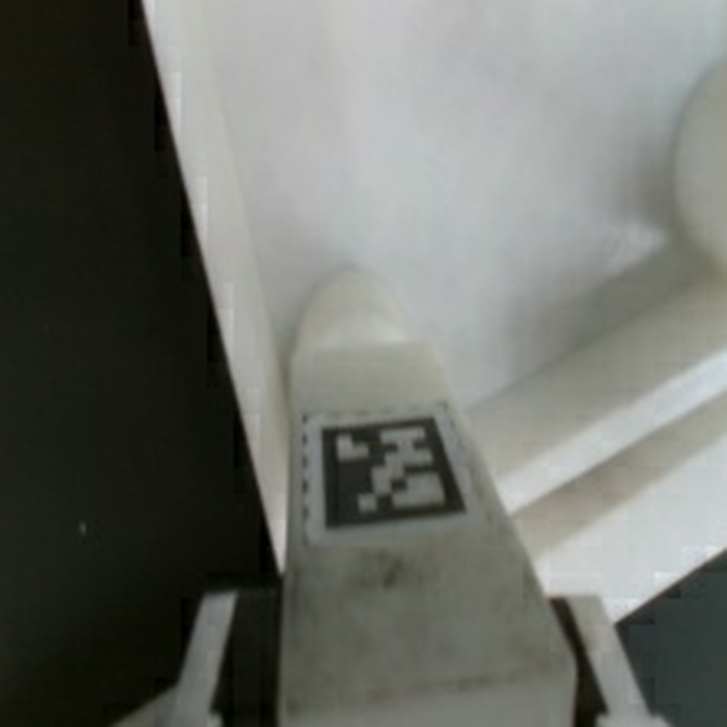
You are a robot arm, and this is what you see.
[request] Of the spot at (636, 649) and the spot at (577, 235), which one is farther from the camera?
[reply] spot at (636, 649)
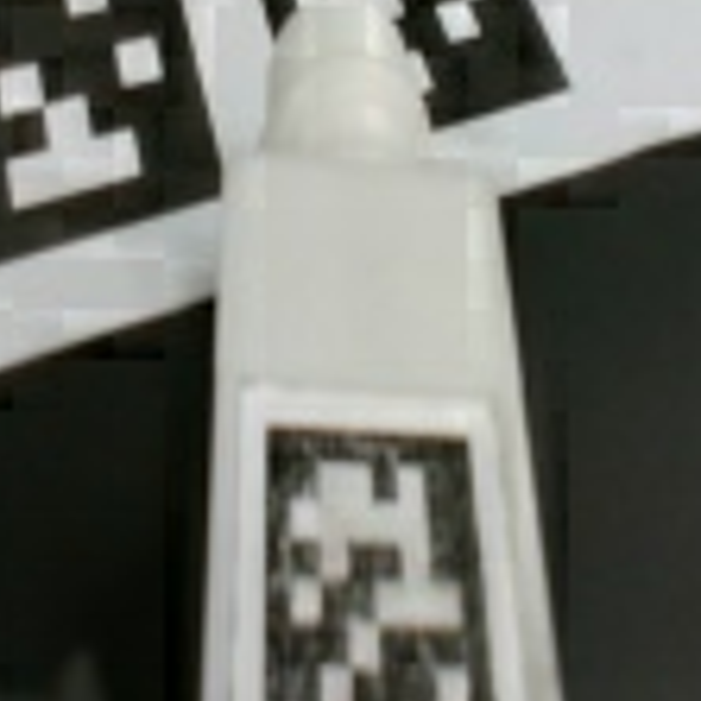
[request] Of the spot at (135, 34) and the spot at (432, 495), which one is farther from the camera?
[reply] spot at (135, 34)
